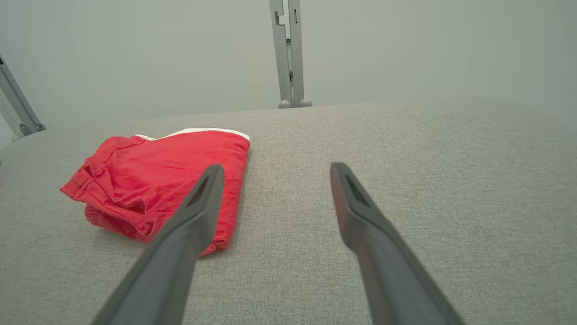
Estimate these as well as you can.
Which one is less deep in the scene, pixel (359,63) or pixel (513,155)?
Answer:
Pixel (513,155).
Kindly provide the distance between pixel (205,122) and pixel (503,9). Give it in centimeters.
Answer:
Roughly 80.3 cm.
With pixel (205,122) as zero, what's the depth of pixel (503,9), in centimeters?
Answer:
Roughly 21.3 cm.
What distance is pixel (390,117) from the camera at, in centimeters?
Answer:
Roughly 43.7 cm.
how far away is pixel (314,2) from the camera in this shot
Give it in centimeters.
Answer:
Roughly 71.0 cm.
What depth would a depth sensor at the camera report for pixel (507,38), in centimeters?
Answer:
Roughly 72.8 cm.
